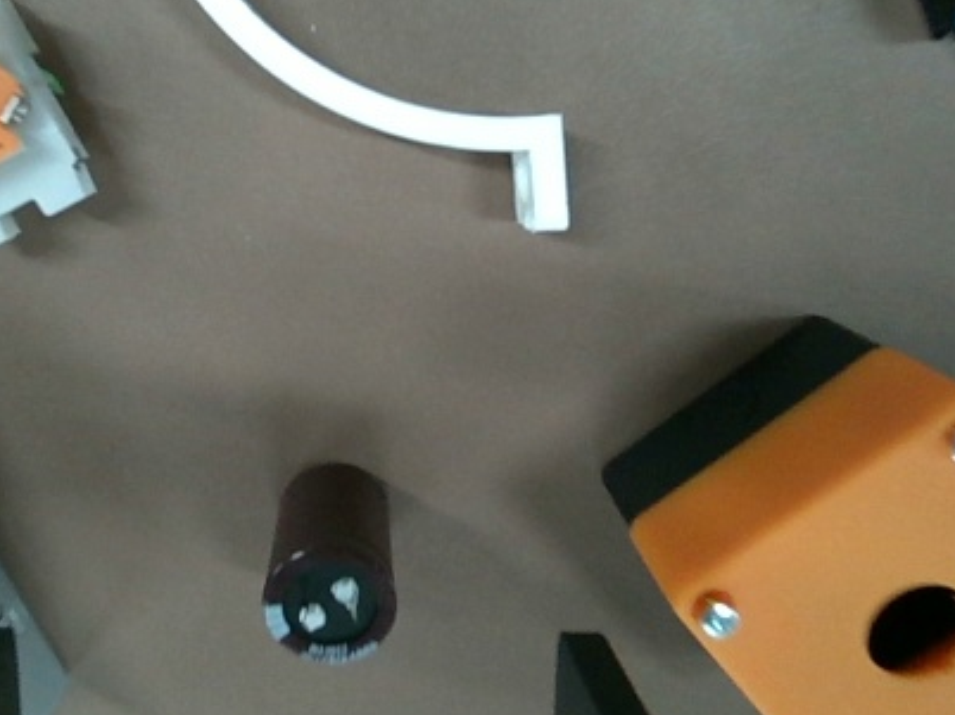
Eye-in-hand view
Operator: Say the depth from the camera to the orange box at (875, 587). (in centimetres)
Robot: 18.2 centimetres
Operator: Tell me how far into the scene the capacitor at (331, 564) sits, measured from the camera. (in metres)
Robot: 0.199 metres
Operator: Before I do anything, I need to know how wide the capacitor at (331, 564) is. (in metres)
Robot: 0.027 metres
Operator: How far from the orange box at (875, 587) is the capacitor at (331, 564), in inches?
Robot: 4.3 inches
